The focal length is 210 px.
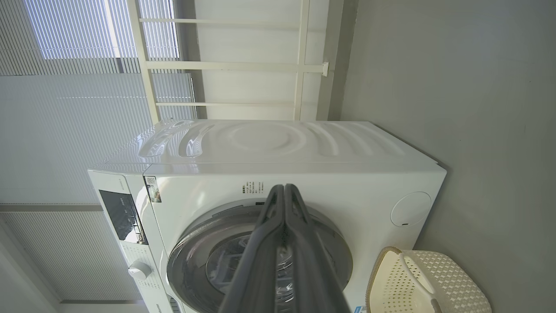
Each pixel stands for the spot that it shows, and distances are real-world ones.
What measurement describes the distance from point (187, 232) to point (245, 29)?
99.7cm

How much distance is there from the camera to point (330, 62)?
107.8 centimetres

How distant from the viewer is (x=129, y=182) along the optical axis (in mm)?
414

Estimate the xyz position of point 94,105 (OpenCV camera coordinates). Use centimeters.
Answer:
(-104.2, -28.6, 116.1)

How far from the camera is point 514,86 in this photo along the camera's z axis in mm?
350

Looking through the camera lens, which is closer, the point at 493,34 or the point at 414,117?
the point at 493,34

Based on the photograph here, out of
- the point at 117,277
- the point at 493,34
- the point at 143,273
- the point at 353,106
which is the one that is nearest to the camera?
the point at 493,34

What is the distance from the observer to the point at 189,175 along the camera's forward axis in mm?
417

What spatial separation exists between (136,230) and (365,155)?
1.862ft

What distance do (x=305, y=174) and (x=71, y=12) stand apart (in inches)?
55.98

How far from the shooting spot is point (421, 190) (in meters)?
0.499

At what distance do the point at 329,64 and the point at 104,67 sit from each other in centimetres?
119.0

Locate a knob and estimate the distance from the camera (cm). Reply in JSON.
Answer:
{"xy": [139, 270], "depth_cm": 52.6}

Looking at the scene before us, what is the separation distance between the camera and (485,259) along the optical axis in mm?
408

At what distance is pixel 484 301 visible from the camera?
35.8cm

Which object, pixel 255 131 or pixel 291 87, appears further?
pixel 291 87

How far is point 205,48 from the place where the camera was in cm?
106.1

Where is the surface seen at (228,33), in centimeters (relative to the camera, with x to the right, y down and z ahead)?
(-25.2, -61.1, 104.5)
